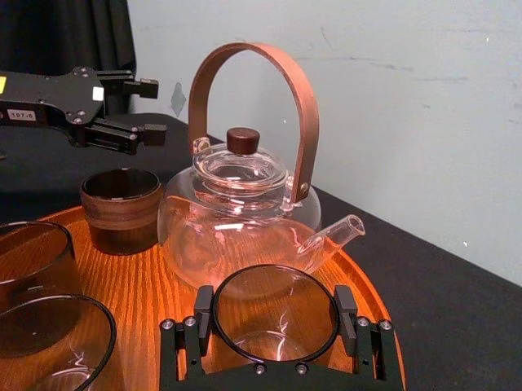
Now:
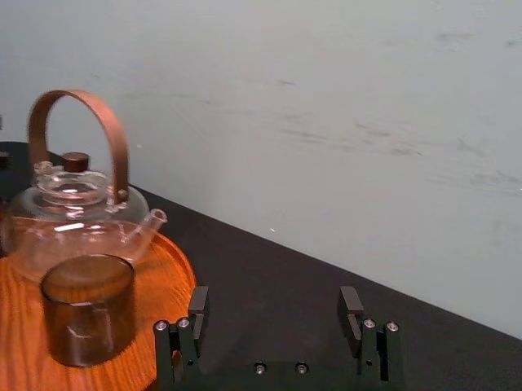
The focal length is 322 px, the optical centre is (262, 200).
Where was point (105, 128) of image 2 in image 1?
[297, 96]
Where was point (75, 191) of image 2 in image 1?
[239, 179]
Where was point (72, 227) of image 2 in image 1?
[233, 226]
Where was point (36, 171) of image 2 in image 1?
[194, 149]
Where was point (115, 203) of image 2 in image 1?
[293, 199]
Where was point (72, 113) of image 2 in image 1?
[216, 84]
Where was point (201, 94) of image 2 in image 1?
[381, 56]
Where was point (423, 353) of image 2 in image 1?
out of view
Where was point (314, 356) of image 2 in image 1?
out of view
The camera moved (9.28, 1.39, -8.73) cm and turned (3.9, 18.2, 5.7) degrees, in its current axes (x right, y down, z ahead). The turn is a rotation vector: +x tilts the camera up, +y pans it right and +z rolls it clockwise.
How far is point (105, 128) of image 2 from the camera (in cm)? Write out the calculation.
Match in image 1: (297, 96)
Lens distortion: small
With the camera's turn undone = (297, 96) rotated by (-3.9, -18.2, -5.7) degrees = (184, 120)
Disparity in x = 184 − 105 = 79 px
Pixels from centre = 184 − 262 = -78 px
Depth = (focal length × move right − pixels from centre × move ahead) / disparity = (322 × 9.28 − (-78) × (-8.73)) / 79 = (2988.16 − 680.94) / 79 = 2307.22 / 79 = 29.2 cm
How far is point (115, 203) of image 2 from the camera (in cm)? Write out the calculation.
Match in image 1: (293, 199)
Lens distortion: small
With the camera's turn undone = (293, 199) rotated by (-3.9, -18.2, -5.7) degrees = (190, 223)
Disparity in x = 190 − 115 = 75 px
Pixels from centre = 190 − 262 = -72 px
Depth = (focal length × move right − pixels from centre × move ahead) / disparity = (322 × 9.28 − (-72) × (-8.73)) / 75 = (2988.16 − 628.56) / 75 = 2359.6 / 75 = 31.5 cm
